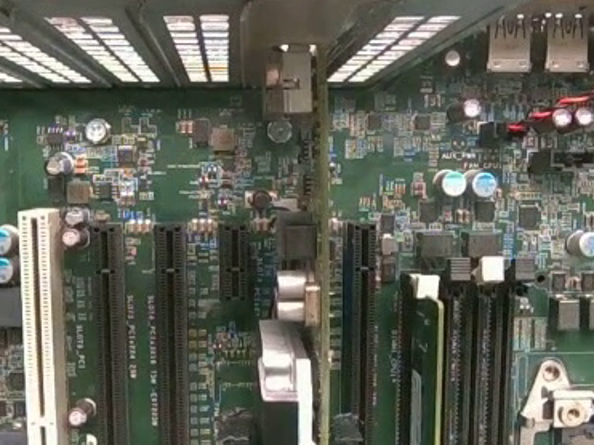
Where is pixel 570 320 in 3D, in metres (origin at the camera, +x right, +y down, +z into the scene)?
(0.091, 0.033, 0.215)

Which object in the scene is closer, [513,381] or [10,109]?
[10,109]

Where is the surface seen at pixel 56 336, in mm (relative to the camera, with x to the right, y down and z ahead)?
(-77, 37, 196)

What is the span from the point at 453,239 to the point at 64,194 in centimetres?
12.8

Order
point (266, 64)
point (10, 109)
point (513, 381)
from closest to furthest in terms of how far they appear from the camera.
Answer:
1. point (266, 64)
2. point (10, 109)
3. point (513, 381)

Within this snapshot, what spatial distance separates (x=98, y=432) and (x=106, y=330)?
35 mm

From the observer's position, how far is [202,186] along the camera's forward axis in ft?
0.67

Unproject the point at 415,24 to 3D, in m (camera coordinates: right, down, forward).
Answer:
(0.022, -0.037, 0.120)

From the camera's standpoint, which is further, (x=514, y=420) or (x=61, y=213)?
(x=514, y=420)

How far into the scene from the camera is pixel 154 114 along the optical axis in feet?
0.66

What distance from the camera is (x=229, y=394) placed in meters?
0.21

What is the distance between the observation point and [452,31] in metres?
0.13

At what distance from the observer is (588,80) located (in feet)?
0.67

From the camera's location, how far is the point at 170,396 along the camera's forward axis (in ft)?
0.68

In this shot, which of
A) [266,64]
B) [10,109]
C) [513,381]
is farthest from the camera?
[513,381]

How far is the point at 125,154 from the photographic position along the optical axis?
0.20 m

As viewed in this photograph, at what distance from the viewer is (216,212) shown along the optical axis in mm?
205

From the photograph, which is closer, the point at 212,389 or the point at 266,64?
the point at 266,64

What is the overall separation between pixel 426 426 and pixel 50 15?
165 mm

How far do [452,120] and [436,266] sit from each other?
4.8 cm

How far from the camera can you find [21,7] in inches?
3.83

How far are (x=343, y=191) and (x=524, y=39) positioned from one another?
0.234ft

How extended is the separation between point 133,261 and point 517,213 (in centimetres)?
12.8
